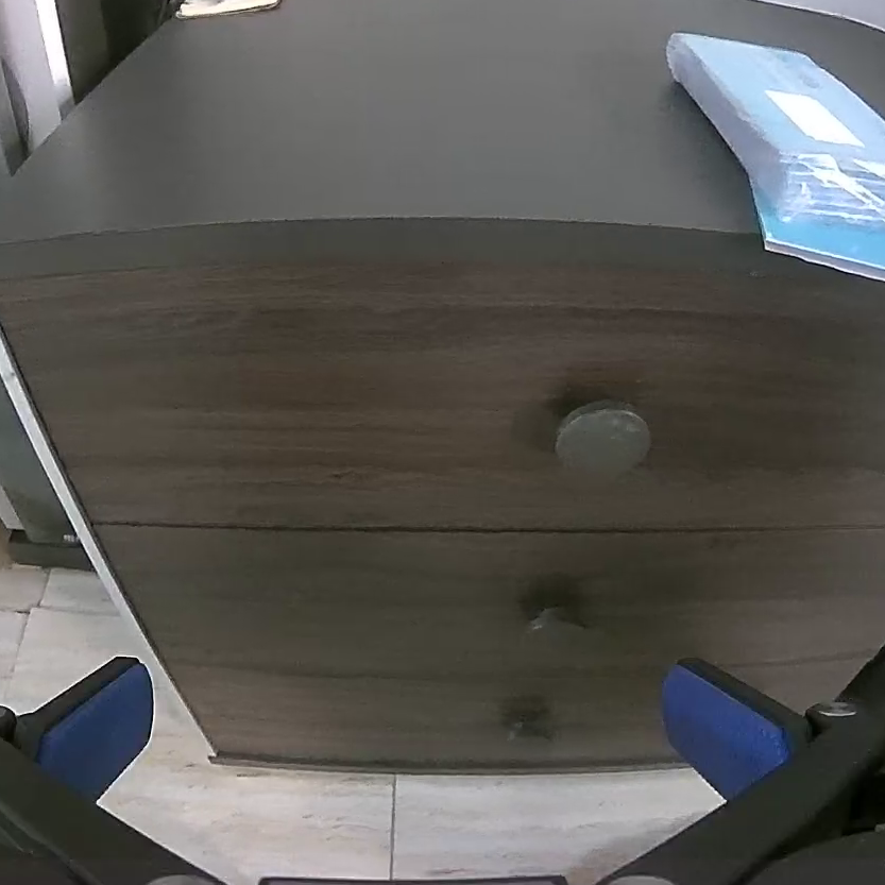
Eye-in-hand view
Input: The dark drawer at <339, 397> or the round knob at <605, 436>: which is more compact in the real world?
Output: round knob
Input: Given that the round knob at <605, 436> won't move, must the dark drawer at <339, 397> go left or right to reach it?
Output: right
